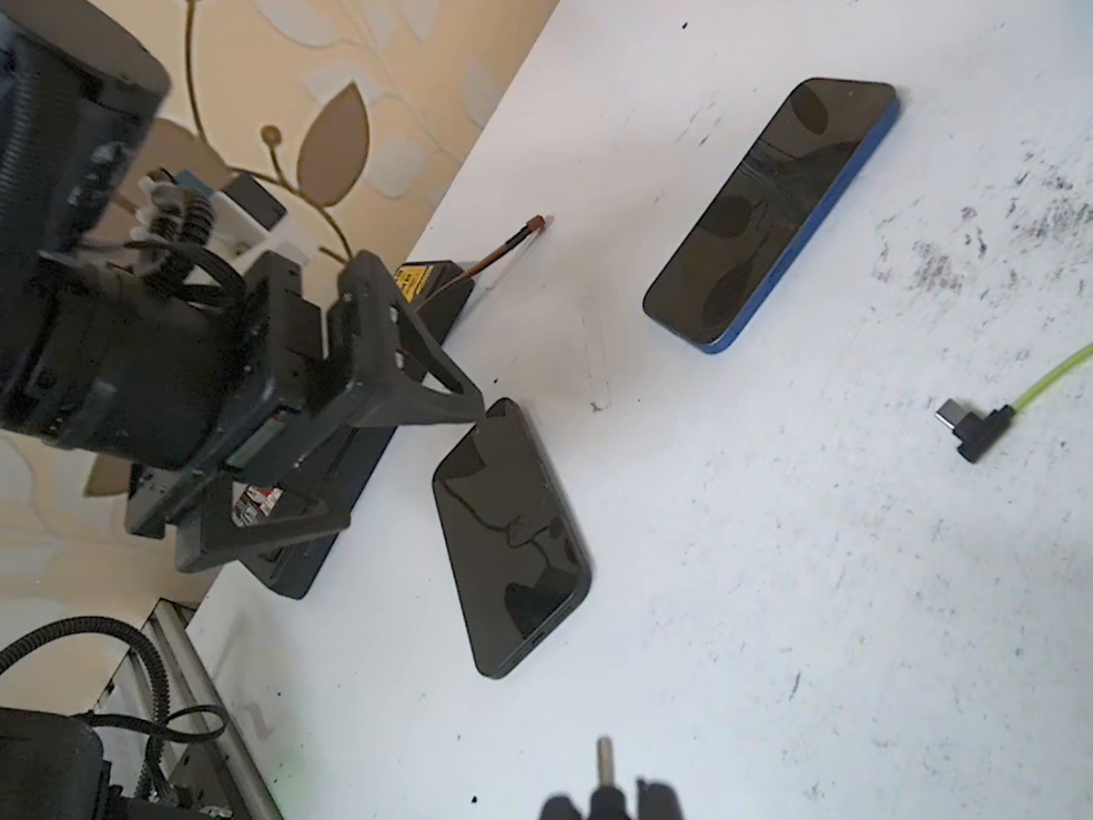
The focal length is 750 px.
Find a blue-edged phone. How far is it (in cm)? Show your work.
Position in the image: (812, 147)
Edge pixels: (677, 335), (859, 82)
Span in the image = √((859 - 677)² + (335 - 82)²) = 312 px
Physical span ≈ 14.5 cm
Depth = focal length · physical span / span in the image = 750 · 14.5 / 312 = 34.9 cm
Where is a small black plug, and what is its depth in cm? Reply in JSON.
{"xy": [975, 429], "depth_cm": 25.1}
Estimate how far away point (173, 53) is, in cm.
59.9
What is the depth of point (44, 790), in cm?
32.0
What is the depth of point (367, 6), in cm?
68.1
